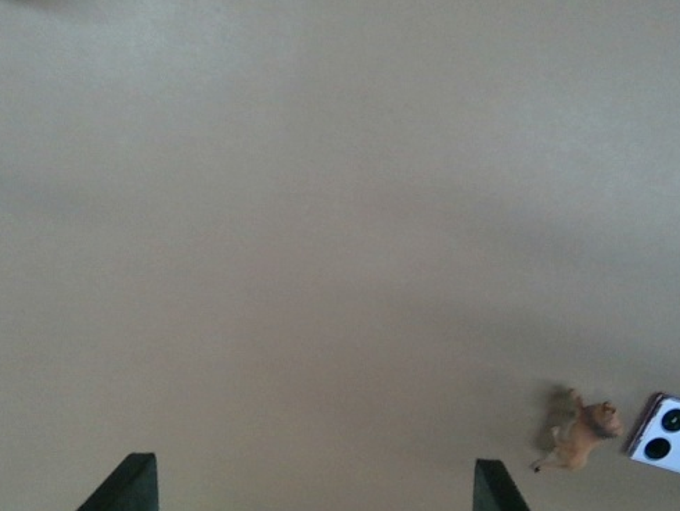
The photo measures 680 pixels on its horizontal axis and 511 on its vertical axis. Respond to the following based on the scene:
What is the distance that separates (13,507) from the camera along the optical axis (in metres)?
0.62

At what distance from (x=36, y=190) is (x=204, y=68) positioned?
205 mm

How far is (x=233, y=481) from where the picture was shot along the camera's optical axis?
62.0cm

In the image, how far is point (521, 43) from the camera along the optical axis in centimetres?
50.8

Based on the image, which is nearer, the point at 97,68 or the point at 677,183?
the point at 97,68

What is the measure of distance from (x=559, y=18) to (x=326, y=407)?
45.7 centimetres

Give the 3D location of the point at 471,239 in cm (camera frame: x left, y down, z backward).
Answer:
(-13.5, -1.6, -55.3)

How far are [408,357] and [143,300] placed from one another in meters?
0.29

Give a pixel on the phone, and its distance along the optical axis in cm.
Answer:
(668, 435), 59.8 cm

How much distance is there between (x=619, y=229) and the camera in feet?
1.82

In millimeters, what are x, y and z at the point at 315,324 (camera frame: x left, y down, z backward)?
(26, 74, -573)

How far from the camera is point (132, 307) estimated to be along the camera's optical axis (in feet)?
1.85

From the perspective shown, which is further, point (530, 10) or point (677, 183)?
point (677, 183)

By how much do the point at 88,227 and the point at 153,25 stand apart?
7.94 inches

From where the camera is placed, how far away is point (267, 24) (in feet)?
1.64

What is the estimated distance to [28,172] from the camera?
527mm

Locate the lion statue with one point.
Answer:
(578, 431)

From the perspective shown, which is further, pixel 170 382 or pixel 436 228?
pixel 170 382

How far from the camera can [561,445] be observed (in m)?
0.60
